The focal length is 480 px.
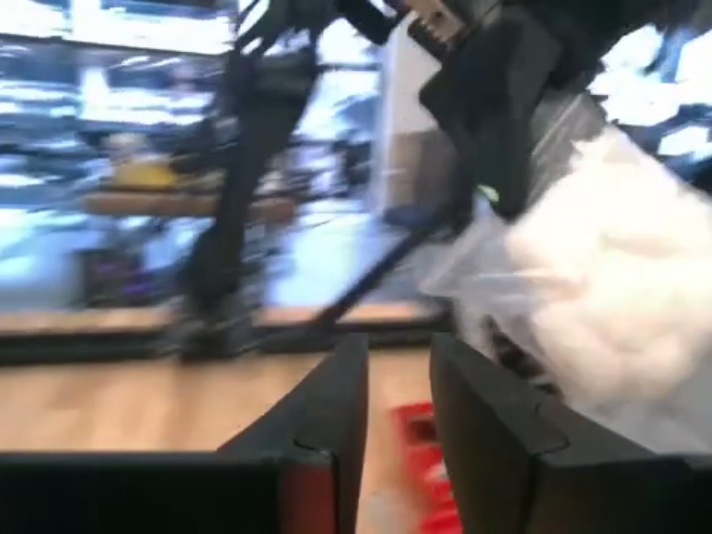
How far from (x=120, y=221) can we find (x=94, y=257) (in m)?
0.527

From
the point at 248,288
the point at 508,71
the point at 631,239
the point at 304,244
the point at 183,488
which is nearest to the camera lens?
the point at 183,488

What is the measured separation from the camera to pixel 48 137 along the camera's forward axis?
3585 millimetres

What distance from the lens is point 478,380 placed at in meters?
0.080

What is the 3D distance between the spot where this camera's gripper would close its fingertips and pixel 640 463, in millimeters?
71

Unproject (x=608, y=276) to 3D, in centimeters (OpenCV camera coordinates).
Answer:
(8.9, 0.3, 16.7)

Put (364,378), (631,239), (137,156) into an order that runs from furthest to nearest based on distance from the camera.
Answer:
1. (137,156)
2. (631,239)
3. (364,378)

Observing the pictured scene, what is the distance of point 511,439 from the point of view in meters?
0.063

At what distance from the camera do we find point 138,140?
2.204m

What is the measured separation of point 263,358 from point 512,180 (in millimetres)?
572

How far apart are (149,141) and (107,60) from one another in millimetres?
1922

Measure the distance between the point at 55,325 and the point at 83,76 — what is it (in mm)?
3588

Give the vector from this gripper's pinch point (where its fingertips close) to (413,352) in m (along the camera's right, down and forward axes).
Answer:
(0.076, 0.110, 0.623)

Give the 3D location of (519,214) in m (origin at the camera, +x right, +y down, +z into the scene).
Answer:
(0.062, -0.020, 0.180)

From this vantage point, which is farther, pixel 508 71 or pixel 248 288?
pixel 248 288

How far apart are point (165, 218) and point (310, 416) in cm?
213.2

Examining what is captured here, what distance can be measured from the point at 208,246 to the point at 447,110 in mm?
467

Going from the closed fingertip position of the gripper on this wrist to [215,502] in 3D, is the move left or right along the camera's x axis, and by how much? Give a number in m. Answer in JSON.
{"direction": "left", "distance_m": 0.022}

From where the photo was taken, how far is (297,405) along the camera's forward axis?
2.73 inches

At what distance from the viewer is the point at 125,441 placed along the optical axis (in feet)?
1.653

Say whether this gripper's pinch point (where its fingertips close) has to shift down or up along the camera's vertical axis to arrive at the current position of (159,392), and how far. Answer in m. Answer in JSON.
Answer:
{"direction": "down", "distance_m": 0.135}

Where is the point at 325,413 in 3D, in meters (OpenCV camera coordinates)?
(-0.004, 0.021, 0.067)

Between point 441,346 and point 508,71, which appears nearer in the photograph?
point 441,346

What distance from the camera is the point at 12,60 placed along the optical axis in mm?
3507

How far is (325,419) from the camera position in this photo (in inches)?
2.57

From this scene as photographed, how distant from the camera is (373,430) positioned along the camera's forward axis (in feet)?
1.766

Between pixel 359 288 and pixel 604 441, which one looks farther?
pixel 359 288
